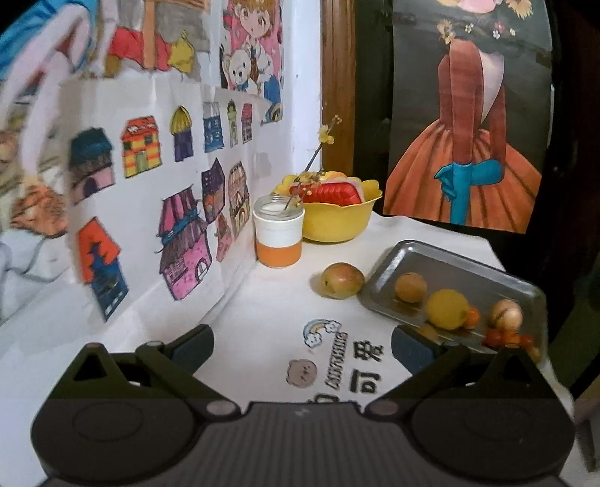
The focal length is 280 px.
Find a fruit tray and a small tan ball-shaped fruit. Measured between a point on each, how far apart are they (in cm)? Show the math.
Fruit tray: pixel (484, 284), depth ≈ 41.3 cm
Small tan ball-shaped fruit: pixel (411, 286), depth ≈ 38.2 cm
Gap in the image plane ≈ 16.2 cm
Depth gap = 41.3 - 38.2 = 3.1 cm
Total distance = √(gap in the image plane² + depth gap²) = √(16.2² + 3.1²) = 16.5 cm
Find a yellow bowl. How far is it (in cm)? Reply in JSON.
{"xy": [328, 222], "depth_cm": 49.8}
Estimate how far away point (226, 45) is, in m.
0.277
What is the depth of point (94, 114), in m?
0.135
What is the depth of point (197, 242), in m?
0.293
